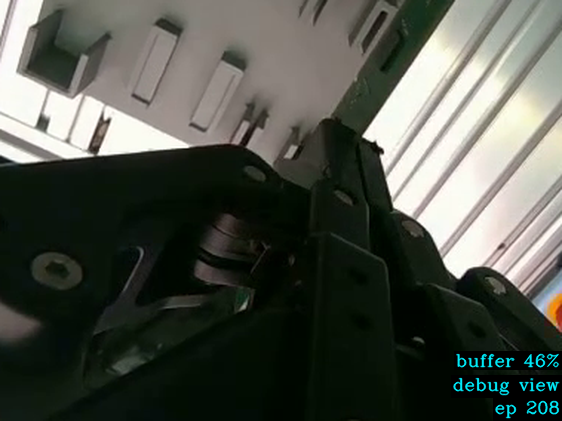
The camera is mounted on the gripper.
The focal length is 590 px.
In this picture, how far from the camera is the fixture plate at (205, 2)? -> ~370 millimeters
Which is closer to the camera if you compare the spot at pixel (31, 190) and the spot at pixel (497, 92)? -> the spot at pixel (31, 190)
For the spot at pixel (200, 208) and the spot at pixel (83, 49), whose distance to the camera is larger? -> the spot at pixel (83, 49)
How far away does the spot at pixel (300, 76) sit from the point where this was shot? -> ~393 millimeters
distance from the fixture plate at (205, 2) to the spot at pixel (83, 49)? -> ~91 millimeters
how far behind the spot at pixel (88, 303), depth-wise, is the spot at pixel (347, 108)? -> ~98 millimeters
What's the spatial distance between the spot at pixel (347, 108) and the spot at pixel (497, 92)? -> ~264 millimeters
